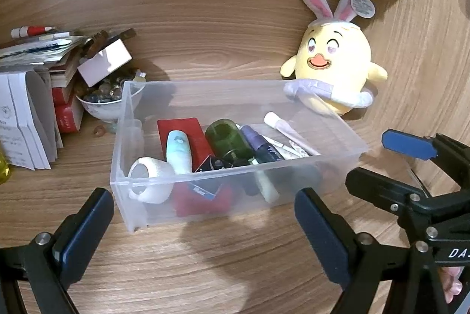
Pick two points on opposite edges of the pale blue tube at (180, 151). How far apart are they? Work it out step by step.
Physical size: about 2.5 cm
Opposite edges: (165, 153), (190, 151)
Size in pixels = sqrt((190 - 165)^2 + (153 - 151)^2) = 25 px
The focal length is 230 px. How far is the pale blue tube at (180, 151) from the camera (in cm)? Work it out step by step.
Depth = focal length * physical size / size in pixels = 230 * 2.5 / 25 = 23.0 cm
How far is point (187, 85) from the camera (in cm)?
29.2
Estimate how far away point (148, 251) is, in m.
0.183
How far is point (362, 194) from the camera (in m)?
0.112
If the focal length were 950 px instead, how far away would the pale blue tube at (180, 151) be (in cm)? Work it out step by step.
Depth = focal length * physical size / size in pixels = 950 * 2.5 / 25 = 95.0 cm
